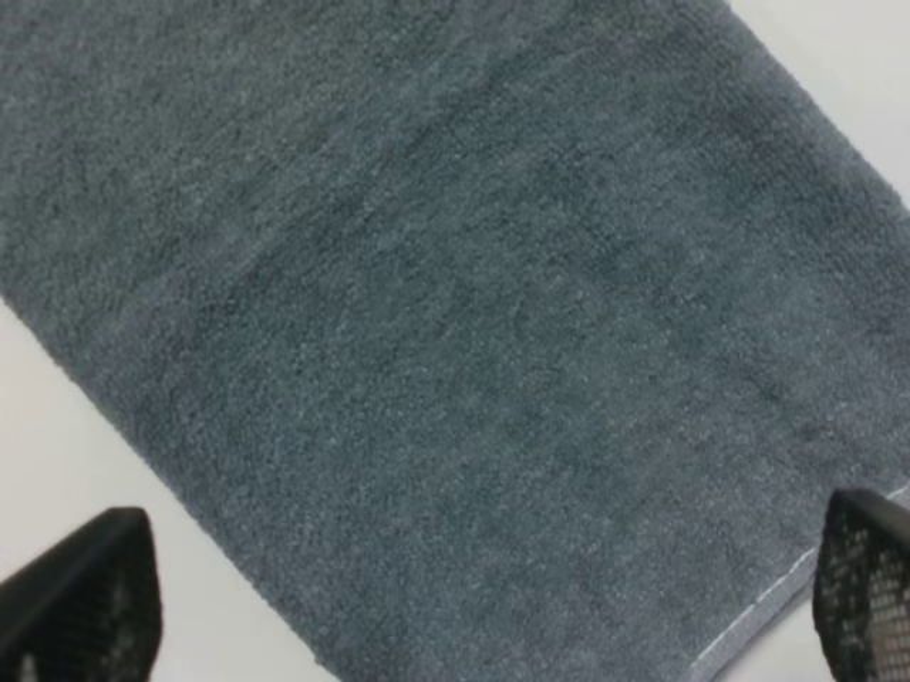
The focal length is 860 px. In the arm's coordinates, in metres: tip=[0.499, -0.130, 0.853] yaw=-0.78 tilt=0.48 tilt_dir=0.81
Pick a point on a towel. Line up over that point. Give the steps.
Towel: at (455, 299)
Going straight down, the gripper lands at: (459, 500)
Offset right in the picture ≈ -0.001 m
Offset up in the picture ≈ 0.045 m
Picture right, in the arm's axes = (cos(yaw), sin(yaw)) = (cos(-0.78), sin(-0.78)) = (0.711, -0.703)
Picture up, in the arm's axes = (-sin(yaw), cos(yaw)) = (0.703, 0.711)
Move = offset right · picture right + offset up · picture up = -0.001 · (0.711, -0.703) + 0.045 · (0.703, 0.711) = (0.031, 0.033) m
New position = tip + move = (0.499, -0.130) + (0.031, 0.033) = (0.530, -0.097) m
Length of the move = √(0.031² + 0.033²) = 0.045 m
Lined up before moving (within 0.02 m)? 0.045 ≥ 0.02, so no
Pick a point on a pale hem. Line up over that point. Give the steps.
Pale hem: at (768, 615)
Going straight down, the gripper lands at: (459, 500)
Offset right in the picture ≈ 0.069 m
Offset up in the picture ≈ -0.026 m
Picture right, in the arm's axes = (cos(yaw), sin(yaw)) = (cos(-0.78), sin(-0.78)) = (0.711, -0.703)
Picture up, in the arm's axes = (-sin(yaw), cos(yaw)) = (0.703, 0.711)
Move = offset right · picture right + offset up · picture up = 0.069 · (0.711, -0.703) + (-0.026) · (0.703, 0.711) = (0.031, -0.067) m
New position = tip + move = (0.499, -0.130) + (0.031, -0.067) = (0.530, -0.197) m
Length of the move = √(0.031² + (-0.067)²) = 0.074 m
Lined up before moving (within 0.02 m)? 0.074 ≥ 0.02, so no
